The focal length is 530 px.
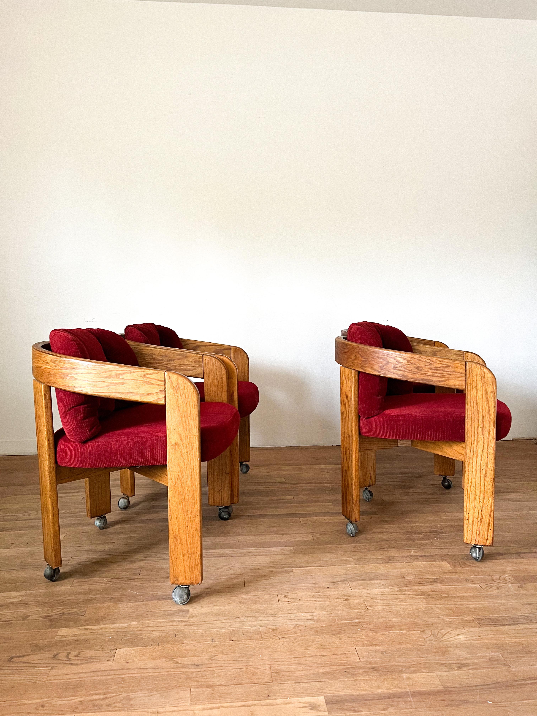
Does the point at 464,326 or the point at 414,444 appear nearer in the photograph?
the point at 414,444

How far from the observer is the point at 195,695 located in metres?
1.39

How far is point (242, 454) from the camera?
3.18 m

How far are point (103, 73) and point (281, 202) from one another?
1457 mm

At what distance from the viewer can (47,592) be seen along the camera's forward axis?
1.89 meters

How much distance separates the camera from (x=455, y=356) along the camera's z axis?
2.57m

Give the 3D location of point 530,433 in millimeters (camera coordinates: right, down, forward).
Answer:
(1967, 563, 3998)

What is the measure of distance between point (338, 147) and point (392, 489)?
2.34 m

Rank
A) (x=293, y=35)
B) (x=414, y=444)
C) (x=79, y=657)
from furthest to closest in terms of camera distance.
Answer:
(x=293, y=35) → (x=414, y=444) → (x=79, y=657)

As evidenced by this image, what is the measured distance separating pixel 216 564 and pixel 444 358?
127cm

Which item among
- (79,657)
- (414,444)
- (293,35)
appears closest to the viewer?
(79,657)

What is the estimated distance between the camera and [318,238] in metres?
3.77

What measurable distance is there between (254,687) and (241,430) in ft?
5.70

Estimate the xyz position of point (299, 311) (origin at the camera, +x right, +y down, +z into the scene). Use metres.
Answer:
(0.22, -0.33, 3.80)

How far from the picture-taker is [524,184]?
3869mm

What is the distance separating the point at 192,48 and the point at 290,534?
3180 millimetres

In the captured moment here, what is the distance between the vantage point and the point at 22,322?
3.67m

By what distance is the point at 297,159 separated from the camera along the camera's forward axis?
3.72 m

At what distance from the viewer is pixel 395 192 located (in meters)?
3.79

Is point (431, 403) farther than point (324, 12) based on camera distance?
No

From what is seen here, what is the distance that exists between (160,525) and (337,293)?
2067mm

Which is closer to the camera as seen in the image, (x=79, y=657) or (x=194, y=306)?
(x=79, y=657)

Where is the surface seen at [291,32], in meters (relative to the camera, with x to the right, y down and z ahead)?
(0.15, -2.22, 3.63)
